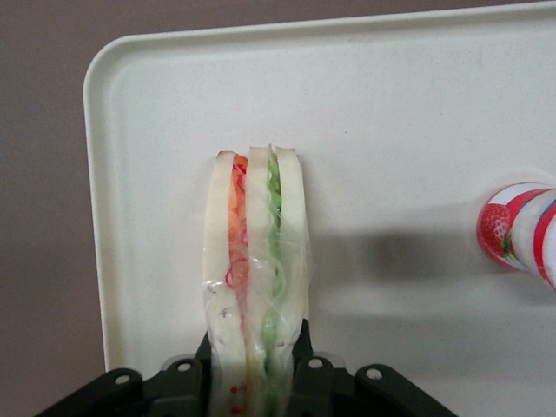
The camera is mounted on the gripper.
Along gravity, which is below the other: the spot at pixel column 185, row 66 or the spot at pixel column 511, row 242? Of the spot at pixel column 185, row 66 and the spot at pixel column 511, row 242, the spot at pixel column 185, row 66 is lower.
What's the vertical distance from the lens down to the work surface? The camera is 206 mm above the work surface.
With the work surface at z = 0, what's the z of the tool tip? To bring its tips level with the work surface, the hand must descend 51 mm.
